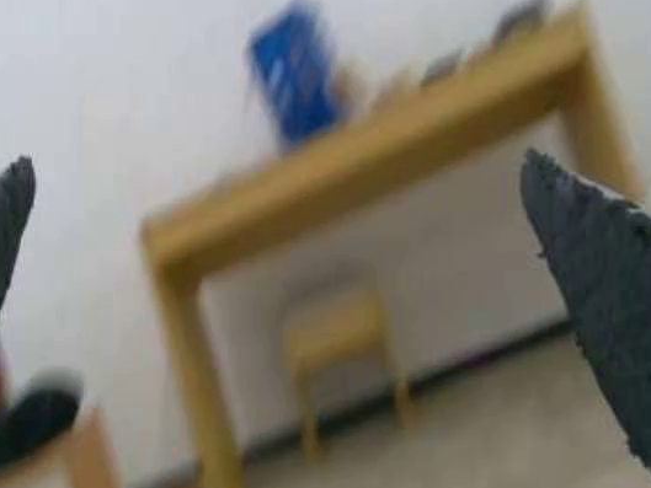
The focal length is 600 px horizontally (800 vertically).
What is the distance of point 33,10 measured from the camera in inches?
87.61

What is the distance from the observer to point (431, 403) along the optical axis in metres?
2.145

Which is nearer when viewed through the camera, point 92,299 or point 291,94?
point 291,94

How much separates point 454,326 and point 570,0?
923 mm

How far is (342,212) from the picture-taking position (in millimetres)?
2195

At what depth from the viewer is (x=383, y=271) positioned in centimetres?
224.7

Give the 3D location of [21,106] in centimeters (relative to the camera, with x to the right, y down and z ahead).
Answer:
(-123.3, -41.8, 225.6)

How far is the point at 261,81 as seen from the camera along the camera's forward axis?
1.862 meters

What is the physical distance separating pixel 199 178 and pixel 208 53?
14.16 inches

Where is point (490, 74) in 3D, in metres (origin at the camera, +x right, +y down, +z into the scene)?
(0.475, -0.378, 1.827)

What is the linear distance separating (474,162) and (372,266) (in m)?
0.451

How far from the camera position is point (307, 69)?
1812 mm

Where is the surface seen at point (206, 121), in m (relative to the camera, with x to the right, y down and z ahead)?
(-0.455, -0.352, 2.222)

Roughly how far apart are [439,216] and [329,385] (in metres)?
0.610

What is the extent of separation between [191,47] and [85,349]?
995mm

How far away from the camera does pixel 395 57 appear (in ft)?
7.133

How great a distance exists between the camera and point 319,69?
1.807 meters

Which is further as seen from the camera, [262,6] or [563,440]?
[262,6]

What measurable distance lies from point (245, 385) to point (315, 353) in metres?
0.385

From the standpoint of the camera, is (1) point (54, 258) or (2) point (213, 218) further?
(1) point (54, 258)

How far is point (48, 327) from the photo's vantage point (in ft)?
7.571
